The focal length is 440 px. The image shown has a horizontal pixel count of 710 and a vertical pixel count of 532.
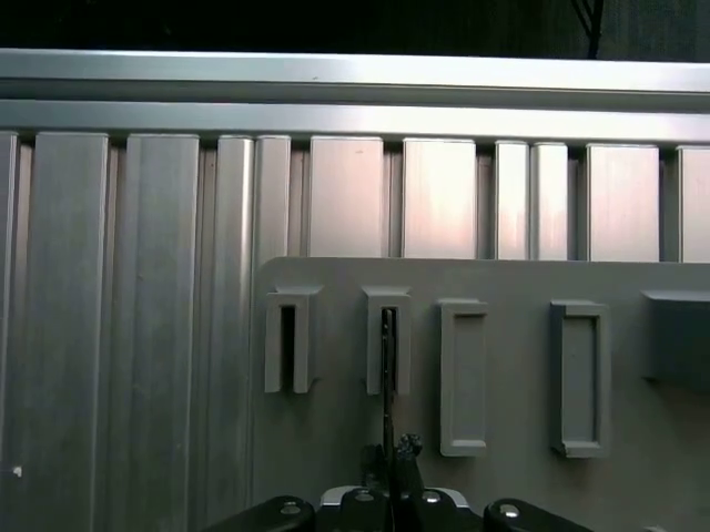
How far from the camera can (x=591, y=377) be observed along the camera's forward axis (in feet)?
0.56

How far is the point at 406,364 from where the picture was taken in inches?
6.52

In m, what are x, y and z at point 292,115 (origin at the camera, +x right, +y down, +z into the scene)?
(-0.026, -0.066, 0.187)

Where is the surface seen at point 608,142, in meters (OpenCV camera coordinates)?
(0.110, -0.056, 0.188)

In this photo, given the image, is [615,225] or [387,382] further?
[615,225]

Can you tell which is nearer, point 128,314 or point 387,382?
point 387,382

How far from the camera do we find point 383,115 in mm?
187

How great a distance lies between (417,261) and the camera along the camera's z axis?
17.9 cm

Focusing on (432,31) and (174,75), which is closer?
(174,75)

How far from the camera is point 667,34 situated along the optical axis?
1.03 metres

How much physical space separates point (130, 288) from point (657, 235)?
22.5 cm

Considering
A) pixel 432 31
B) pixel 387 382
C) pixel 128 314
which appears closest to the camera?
pixel 387 382

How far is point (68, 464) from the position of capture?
0.599 ft

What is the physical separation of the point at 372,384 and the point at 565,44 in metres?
1.15

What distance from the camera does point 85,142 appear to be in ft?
0.61

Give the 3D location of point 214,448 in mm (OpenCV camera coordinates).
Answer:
(-58, 74, 183)

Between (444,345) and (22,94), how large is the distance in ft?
0.68

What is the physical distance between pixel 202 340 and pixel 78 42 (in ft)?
3.77

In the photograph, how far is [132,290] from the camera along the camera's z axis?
0.18 metres

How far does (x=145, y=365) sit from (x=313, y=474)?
8.3 cm

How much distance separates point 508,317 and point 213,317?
0.12 metres

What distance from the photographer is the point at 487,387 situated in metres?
0.18

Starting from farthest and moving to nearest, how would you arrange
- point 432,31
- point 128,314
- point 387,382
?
1. point 432,31
2. point 128,314
3. point 387,382
